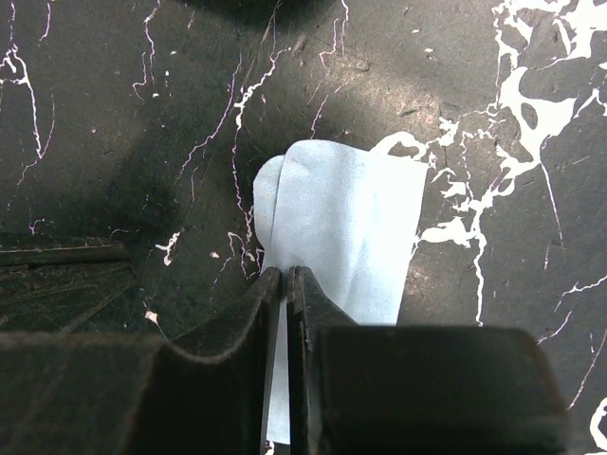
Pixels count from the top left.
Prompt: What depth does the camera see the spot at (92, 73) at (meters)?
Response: 0.140

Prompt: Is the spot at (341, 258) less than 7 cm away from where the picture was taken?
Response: no

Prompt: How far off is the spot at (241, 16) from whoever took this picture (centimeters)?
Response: 13.1

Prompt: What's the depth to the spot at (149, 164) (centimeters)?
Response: 14.7

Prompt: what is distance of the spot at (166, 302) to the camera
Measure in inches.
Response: 6.4

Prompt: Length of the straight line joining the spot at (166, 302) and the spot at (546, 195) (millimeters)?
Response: 160

